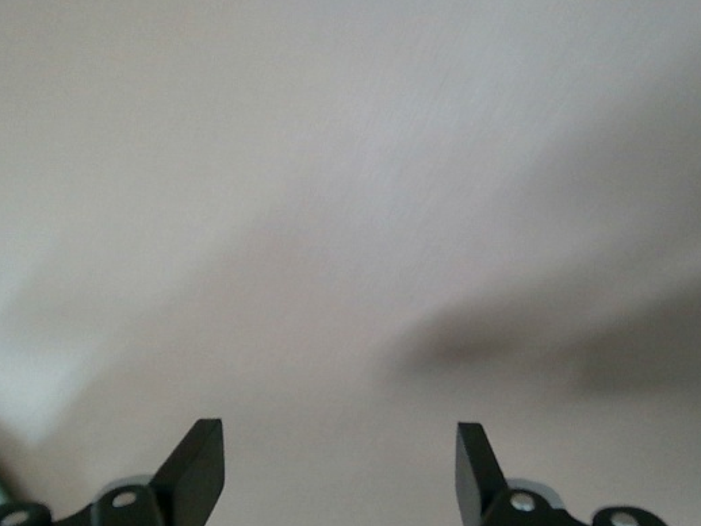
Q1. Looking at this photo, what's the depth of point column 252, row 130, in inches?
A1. 8.9 in, roughly.

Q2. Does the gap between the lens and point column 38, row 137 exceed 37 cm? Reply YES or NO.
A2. NO

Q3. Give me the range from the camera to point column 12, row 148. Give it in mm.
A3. Roughly 295 mm from the viewpoint.

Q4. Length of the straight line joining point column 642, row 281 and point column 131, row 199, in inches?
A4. About 9.1 in apart.

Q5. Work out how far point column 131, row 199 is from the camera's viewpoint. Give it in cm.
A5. Close to 26.6 cm.

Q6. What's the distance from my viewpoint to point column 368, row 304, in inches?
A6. About 8.7 in from the camera.

